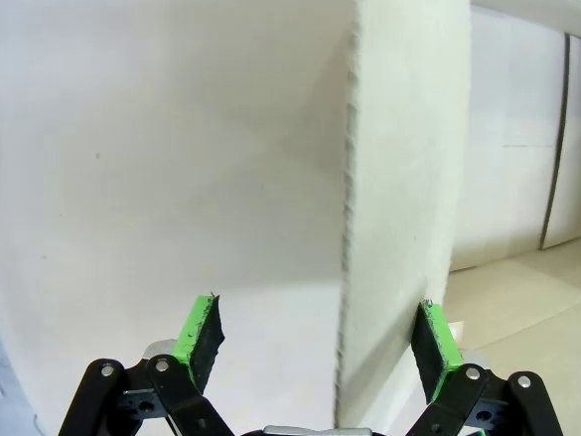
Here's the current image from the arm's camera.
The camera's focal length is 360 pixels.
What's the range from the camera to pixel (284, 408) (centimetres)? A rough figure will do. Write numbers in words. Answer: Thirty-six centimetres.
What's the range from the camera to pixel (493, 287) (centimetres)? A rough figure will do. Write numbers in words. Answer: Thirty-one centimetres.
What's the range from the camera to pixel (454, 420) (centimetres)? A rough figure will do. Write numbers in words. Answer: Seven centimetres.
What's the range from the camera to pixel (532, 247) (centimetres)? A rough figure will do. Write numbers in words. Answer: Thirty-five centimetres.
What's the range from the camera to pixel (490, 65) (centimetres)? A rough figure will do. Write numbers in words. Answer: Twenty-six centimetres.
